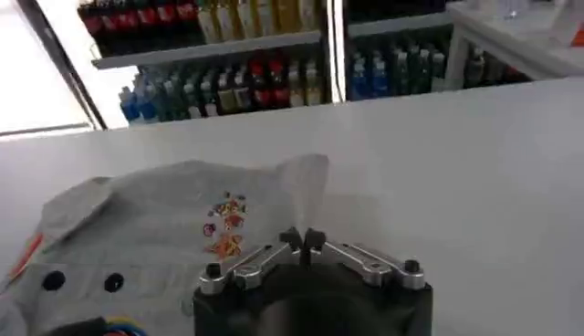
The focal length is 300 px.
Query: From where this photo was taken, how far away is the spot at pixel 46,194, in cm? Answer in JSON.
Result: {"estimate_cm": 36.0}
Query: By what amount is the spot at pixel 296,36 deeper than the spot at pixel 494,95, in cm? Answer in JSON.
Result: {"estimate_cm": 65.6}
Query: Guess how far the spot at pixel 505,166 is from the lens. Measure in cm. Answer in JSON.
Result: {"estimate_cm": 30.0}
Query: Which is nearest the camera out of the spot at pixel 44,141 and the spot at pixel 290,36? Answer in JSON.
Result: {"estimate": "spot at pixel 44,141"}
